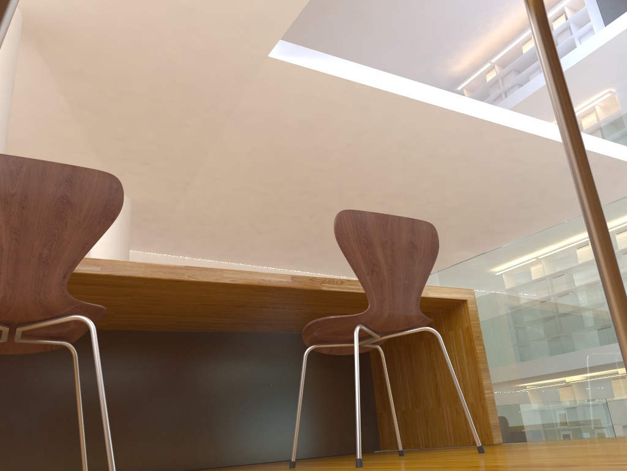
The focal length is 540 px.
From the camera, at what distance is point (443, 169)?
6.40 metres

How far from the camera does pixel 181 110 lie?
513 cm

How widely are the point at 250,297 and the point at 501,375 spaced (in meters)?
1.07

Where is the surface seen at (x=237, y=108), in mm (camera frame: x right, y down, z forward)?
(-732, -1214, 5213)

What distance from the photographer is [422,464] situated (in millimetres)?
1207

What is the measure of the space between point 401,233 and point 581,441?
89 centimetres

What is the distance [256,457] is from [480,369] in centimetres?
101

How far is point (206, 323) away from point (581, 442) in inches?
55.7

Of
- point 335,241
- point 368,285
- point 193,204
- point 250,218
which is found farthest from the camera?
point 335,241

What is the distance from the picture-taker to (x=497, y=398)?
7.17 feet

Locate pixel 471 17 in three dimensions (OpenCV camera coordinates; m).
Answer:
(2.88, -3.98, 9.93)

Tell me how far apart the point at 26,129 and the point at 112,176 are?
4588 mm

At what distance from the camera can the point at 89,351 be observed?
7.01ft

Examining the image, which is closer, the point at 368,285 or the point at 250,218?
the point at 368,285

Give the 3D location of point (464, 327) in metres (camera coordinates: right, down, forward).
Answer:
(0.62, 0.38, 2.23)

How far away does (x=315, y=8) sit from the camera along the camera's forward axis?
29.8 feet

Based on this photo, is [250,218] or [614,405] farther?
[250,218]

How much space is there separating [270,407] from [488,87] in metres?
9.95

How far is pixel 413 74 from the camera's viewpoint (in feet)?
37.3

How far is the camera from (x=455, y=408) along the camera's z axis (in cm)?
223

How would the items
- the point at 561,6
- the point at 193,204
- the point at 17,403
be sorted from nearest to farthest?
the point at 17,403 → the point at 193,204 → the point at 561,6

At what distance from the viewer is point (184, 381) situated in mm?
2276

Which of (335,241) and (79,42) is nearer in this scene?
(79,42)
